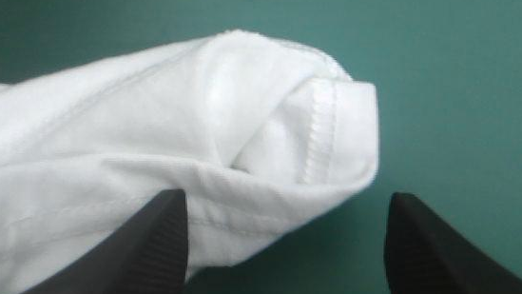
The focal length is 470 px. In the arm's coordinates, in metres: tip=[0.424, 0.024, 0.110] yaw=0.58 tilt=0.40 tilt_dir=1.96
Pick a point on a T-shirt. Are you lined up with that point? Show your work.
T-shirt: pixel (169, 124)
Where the gripper would land: (286, 222)
Offset right in the picture ≈ -0.033 m
Offset up in the picture ≈ 0.025 m
Picture right, in the arm's axes = (cos(yaw), sin(yaw)) = (cos(0.58), sin(0.58)) = (0.836, 0.548)
Picture up, in the arm's axes = (-sin(yaw), cos(yaw)) = (-0.548, 0.836)
Move = offset right × picture right + offset up × picture up = -0.033 × (0.836, 0.548) + 0.025 × (-0.548, 0.836) = (-0.041, 0.003) m
New position = tip + move = (0.424, 0.024) + (-0.041, 0.003) = (0.383, 0.027) m
Distance to move = √((-0.041)² + 0.003²) = 0.041 m
Lined up (within 0.02 m)? 0.041 ≥ 0.02, so no
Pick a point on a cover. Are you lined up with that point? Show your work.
Cover: pixel (274, 124)
Where the gripper would land: (286, 222)
Offset right in the picture ≈ -0.005 m
Offset up in the picture ≈ 0.026 m
Picture right, in the arm's axes = (cos(yaw), sin(yaw)) = (cos(0.58), sin(0.58)) = (0.836, 0.548)
Picture up, in the arm's axes = (-sin(yaw), cos(yaw)) = (-0.548, 0.836)
Move = offset right × picture right + offset up × picture up = -0.005 × (0.836, 0.548) + 0.026 × (-0.548, 0.836) = (-0.018, 0.019) m
New position = tip + move = (0.424, 0.024) + (-0.018, 0.019) = (0.406, 0.043) m
Distance to move = √((-0.018)² + 0.019²) = 0.026 m
Lined up (within 0.02 m)? 0.026 ≥ 0.02, so no
